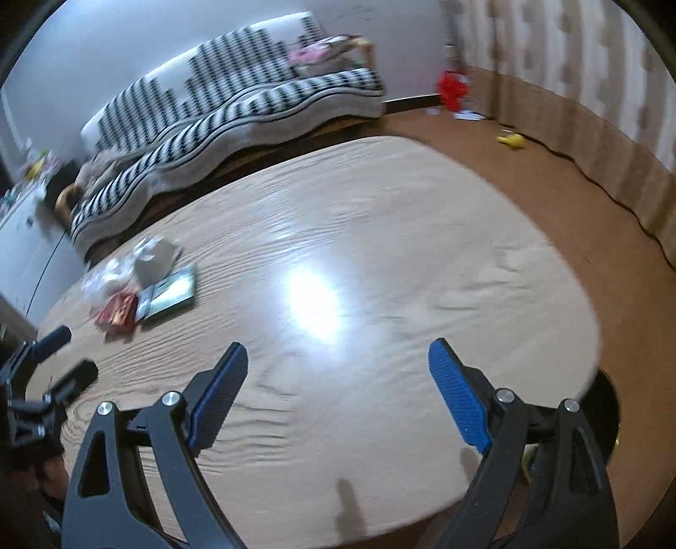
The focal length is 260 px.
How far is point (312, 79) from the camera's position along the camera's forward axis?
862 mm

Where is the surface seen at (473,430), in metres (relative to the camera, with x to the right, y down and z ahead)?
(0.043, 0.050, 0.064)

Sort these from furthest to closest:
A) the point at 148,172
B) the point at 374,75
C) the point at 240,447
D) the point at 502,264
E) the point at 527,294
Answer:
the point at 374,75 > the point at 148,172 > the point at 502,264 > the point at 527,294 > the point at 240,447

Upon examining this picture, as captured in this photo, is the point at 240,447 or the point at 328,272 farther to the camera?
the point at 328,272

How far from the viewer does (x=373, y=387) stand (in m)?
0.184

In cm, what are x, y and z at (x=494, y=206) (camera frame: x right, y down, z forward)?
(19.8, -9.0, 27.9)

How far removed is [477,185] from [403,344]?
255 millimetres

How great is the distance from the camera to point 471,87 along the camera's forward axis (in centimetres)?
139.6

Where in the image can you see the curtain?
[591, 63]

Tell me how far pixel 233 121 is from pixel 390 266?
0.919 meters

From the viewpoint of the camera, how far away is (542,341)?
170mm

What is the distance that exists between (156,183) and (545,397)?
1.204 meters

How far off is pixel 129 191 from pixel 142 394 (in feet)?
3.212

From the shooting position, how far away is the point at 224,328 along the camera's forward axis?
24.4 centimetres

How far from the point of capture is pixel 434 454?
0.143 m

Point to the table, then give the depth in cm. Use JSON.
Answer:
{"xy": [379, 237], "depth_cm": 28.1}

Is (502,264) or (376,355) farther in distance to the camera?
(502,264)

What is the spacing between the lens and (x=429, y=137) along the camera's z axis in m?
1.341

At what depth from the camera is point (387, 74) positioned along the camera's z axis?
146.6 cm
